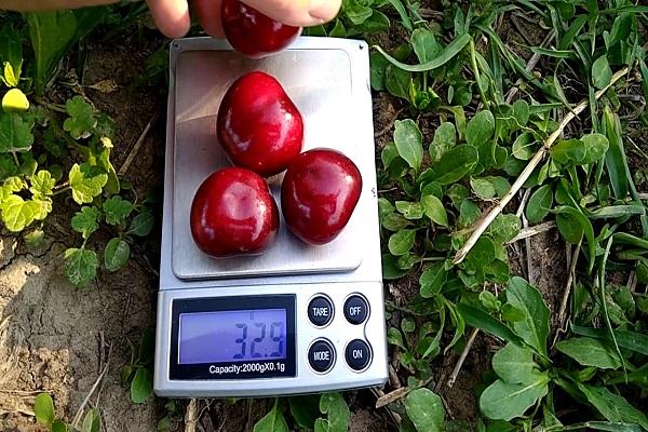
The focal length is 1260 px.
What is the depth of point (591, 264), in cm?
49.9
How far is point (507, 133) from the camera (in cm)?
50.9
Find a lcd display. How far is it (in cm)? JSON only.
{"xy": [232, 336], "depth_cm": 45.6}
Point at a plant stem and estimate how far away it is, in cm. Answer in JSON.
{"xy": [529, 171], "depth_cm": 50.6}
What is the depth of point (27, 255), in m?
0.483
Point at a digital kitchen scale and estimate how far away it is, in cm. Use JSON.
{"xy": [293, 277], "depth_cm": 46.6}
